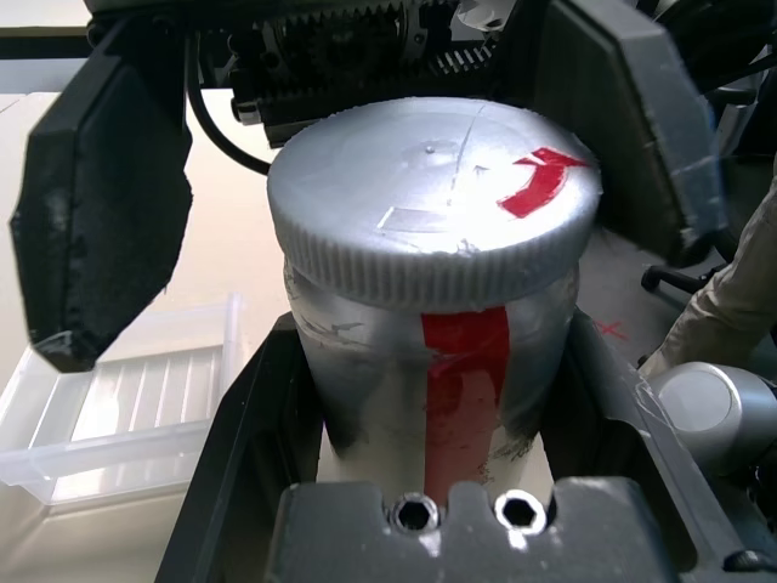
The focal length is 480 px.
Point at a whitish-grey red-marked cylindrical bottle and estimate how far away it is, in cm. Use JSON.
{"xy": [432, 218], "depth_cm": 7.3}
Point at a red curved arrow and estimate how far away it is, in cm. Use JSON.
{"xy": [551, 163], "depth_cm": 8.2}
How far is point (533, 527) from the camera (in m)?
0.066
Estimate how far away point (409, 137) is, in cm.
9.1
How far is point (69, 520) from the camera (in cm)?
20.5
